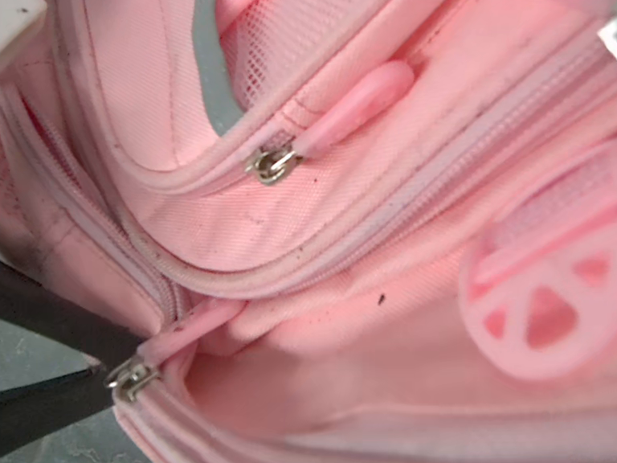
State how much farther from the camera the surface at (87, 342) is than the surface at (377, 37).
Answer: 4.8 cm
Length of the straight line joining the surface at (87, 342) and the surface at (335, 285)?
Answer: 7.4 cm
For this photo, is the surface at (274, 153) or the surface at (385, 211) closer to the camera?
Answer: the surface at (385, 211)
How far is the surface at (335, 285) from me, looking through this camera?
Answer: 12.5 cm
